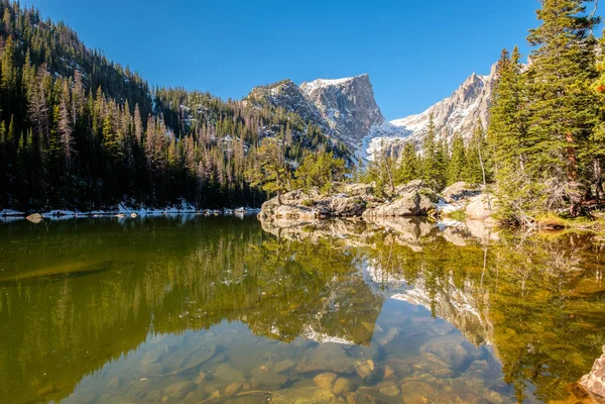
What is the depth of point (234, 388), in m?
4.22
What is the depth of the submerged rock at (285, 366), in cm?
487.9
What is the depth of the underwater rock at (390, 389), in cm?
417.2
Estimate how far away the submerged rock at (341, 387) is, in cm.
426.4
